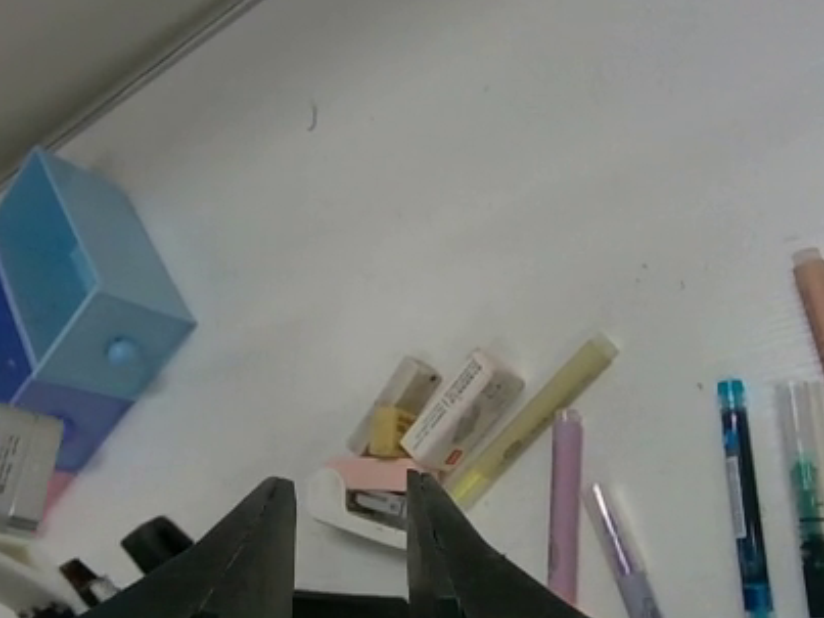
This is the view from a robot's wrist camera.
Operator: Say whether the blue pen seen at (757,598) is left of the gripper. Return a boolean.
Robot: false
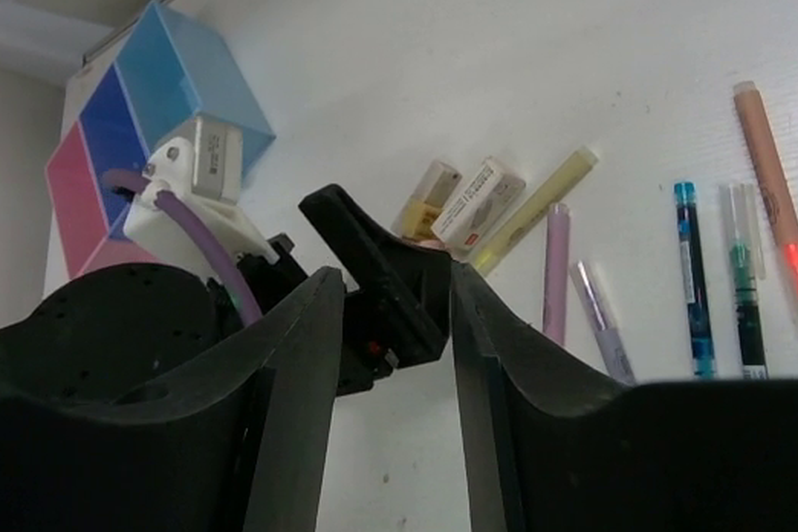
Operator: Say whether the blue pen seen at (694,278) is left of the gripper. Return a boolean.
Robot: false
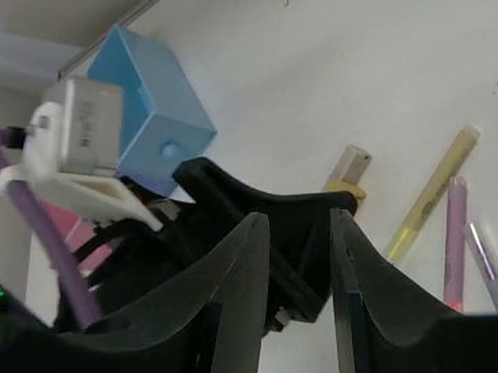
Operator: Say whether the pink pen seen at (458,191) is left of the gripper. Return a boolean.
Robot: false
